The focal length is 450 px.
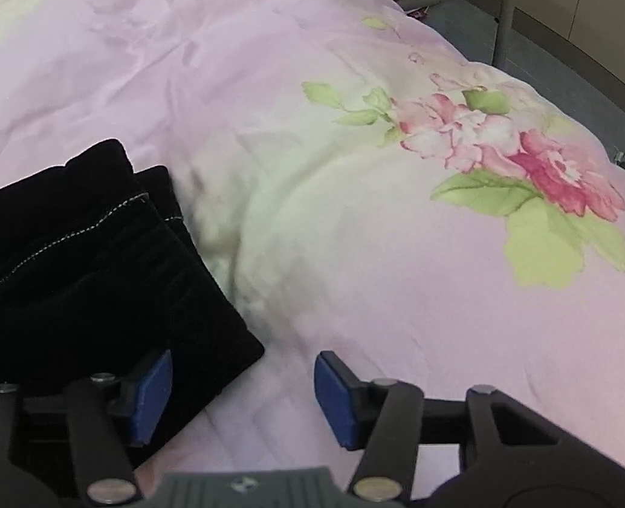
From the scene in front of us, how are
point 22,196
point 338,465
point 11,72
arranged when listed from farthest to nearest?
point 11,72, point 22,196, point 338,465

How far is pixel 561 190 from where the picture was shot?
0.690 feet

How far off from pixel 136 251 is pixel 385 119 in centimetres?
15.1

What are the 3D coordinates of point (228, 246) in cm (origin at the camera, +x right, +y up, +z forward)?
(-4.1, 0.4, 22.3)

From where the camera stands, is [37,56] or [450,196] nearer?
[450,196]

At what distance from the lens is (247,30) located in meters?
0.292

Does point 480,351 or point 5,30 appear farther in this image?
point 5,30

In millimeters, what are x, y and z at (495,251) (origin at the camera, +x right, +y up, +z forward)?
(82, 1, 192)

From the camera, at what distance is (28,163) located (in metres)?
0.251

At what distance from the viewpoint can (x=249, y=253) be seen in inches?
8.54

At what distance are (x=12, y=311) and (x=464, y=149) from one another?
0.246 metres

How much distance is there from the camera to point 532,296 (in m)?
0.177

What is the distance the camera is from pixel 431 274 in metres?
0.191

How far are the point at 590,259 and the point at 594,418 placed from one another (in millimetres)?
73

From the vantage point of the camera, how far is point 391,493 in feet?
0.190

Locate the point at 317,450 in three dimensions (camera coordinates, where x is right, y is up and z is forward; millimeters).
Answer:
(3, -76, 165)

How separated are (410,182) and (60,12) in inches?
13.49

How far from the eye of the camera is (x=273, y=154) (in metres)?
0.238

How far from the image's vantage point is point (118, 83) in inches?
10.92

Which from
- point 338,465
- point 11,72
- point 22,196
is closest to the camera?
point 338,465

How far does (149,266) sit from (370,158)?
122 millimetres

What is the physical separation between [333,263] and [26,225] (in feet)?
0.514

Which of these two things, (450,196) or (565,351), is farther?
(450,196)
